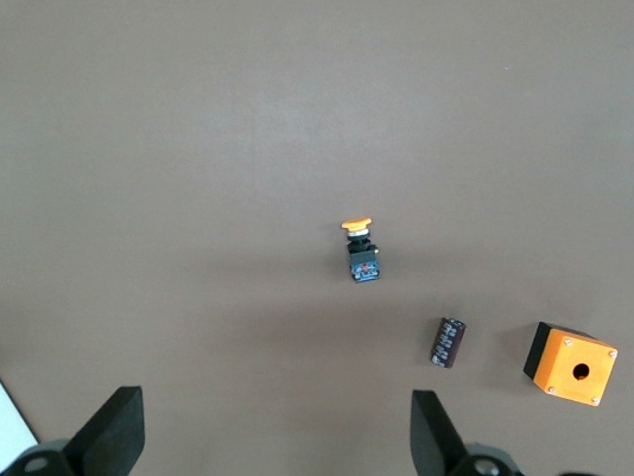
**Question:** Need depth of the yellow-capped button at (359, 252) from the camera. I need it in centimetres. Leave out the unit.
**Answer:** 59

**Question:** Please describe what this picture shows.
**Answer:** The picture shows a plain greyish surface holding a push-button component with a yellow cap, a small dark cylinder with pale markings, and an orange and black box with a round hole, with two dark gripper fingers visible at the bottom edge.

**Question:** Which is the more faraway one, the spot at pixel (545, 462) or the orange box at (571, 365)?
**Answer:** spot at pixel (545, 462)

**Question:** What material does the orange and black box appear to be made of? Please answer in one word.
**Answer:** Plastic

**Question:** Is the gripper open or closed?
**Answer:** It is open.

